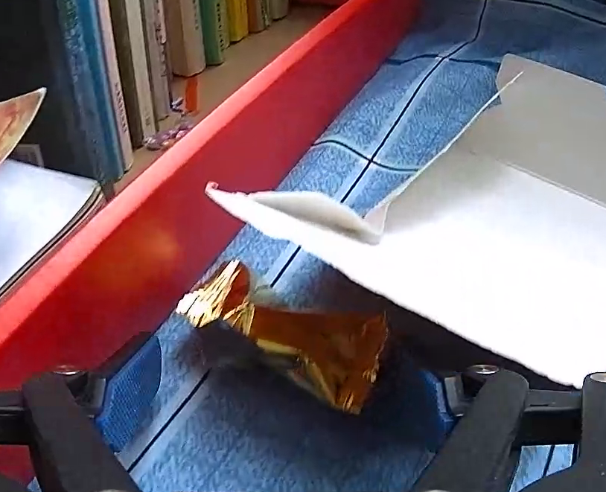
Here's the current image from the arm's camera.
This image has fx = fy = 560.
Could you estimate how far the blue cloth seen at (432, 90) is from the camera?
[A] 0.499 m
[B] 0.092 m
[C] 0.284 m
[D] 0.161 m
[C]
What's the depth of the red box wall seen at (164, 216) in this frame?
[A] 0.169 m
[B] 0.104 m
[A]
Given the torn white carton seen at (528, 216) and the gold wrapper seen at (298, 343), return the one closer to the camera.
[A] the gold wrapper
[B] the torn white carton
[A]
